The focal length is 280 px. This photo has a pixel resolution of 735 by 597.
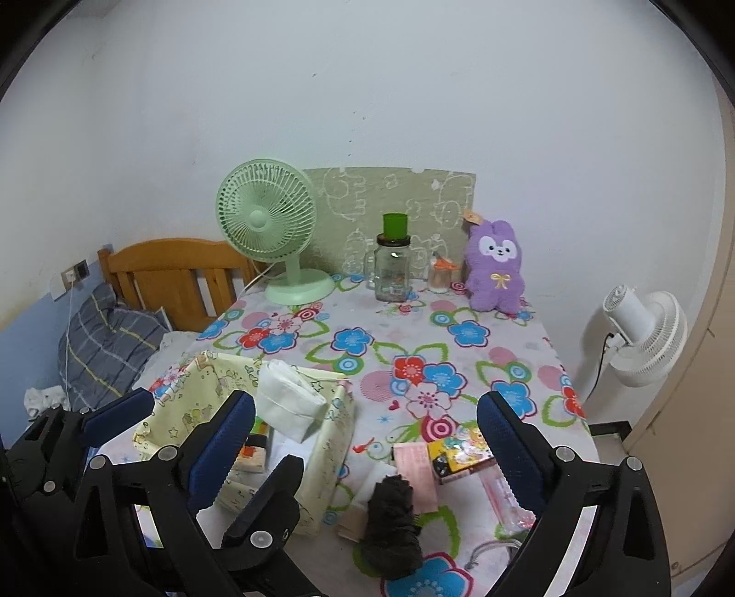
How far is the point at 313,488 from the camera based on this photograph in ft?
0.623

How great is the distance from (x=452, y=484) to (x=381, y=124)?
69.8 cm

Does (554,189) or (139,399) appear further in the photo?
(554,189)

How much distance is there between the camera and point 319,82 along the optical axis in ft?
1.669

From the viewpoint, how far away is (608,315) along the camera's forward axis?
21.16 inches

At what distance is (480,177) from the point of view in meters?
0.574

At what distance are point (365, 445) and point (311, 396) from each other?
4.19 inches

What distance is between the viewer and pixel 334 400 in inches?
10.24

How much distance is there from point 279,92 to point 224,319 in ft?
1.925

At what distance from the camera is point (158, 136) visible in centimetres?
61.0

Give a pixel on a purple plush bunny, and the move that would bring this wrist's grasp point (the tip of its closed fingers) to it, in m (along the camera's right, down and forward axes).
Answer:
(494, 271), offset (0.276, -0.129, 0.427)

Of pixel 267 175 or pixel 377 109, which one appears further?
pixel 377 109

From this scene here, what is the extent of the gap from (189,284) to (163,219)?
259mm

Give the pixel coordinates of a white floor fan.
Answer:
(643, 335)

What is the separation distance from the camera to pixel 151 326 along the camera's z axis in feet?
2.717

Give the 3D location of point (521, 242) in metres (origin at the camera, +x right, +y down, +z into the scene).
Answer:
(0.400, -0.184, 0.629)

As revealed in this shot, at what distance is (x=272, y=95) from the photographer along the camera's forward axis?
0.535 m

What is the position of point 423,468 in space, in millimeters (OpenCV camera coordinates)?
(66, 172, 279)

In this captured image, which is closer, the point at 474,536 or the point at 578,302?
the point at 474,536
